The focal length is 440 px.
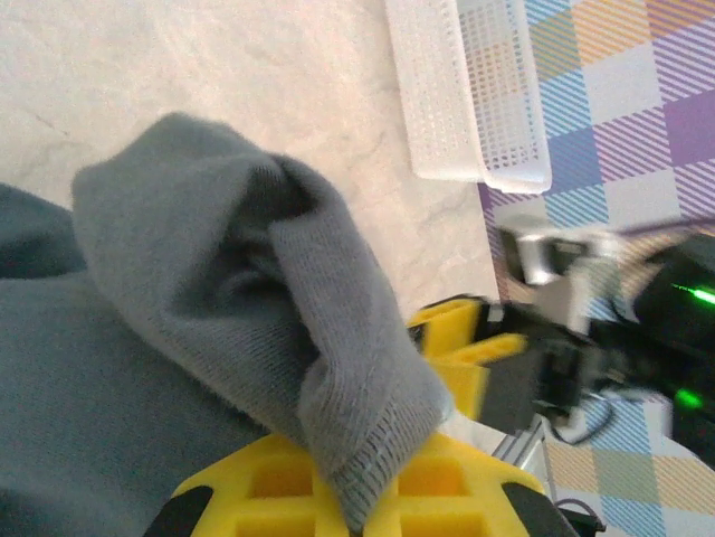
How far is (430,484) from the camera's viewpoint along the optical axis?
7.2 centimetres

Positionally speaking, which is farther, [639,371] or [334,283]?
[639,371]

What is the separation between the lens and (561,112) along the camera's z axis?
673 mm

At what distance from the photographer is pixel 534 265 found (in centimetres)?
28.5

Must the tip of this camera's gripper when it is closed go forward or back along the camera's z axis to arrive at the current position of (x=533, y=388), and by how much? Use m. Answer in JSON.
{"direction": "forward", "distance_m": 0.165}

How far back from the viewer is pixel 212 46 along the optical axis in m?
0.342

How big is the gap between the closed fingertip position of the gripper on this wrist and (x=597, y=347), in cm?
22.3

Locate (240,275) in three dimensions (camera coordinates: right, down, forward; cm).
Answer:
(-2.0, 0.1, 8.1)

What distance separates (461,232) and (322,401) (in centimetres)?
59.9

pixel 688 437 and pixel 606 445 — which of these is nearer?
pixel 688 437

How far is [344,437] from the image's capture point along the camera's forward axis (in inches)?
2.45

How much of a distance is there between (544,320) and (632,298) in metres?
0.070

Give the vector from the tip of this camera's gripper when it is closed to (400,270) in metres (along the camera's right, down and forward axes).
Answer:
(0.056, -0.035, 0.410)

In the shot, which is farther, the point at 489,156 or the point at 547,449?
the point at 547,449

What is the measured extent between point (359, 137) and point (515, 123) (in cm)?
31.0

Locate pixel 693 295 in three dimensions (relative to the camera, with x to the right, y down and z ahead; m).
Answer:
(0.208, 0.016, 0.263)

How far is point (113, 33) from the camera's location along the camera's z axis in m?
0.283

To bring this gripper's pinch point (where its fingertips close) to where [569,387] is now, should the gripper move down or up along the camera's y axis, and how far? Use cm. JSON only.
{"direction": "down", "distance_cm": 3.6}

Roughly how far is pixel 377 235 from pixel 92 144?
28.4cm

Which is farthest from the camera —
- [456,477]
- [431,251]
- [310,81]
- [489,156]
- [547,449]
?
[547,449]

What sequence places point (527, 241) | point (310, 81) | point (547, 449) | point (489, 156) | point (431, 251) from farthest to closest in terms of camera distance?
1. point (547, 449)
2. point (489, 156)
3. point (431, 251)
4. point (310, 81)
5. point (527, 241)

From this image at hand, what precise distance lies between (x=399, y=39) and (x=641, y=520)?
0.830 meters

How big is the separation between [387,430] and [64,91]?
291mm

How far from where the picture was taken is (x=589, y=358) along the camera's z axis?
0.259 m

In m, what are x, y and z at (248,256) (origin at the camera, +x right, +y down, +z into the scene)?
(-0.019, -0.002, 0.081)

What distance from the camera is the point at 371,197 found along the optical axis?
477 millimetres

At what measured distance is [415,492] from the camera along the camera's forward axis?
0.236 ft
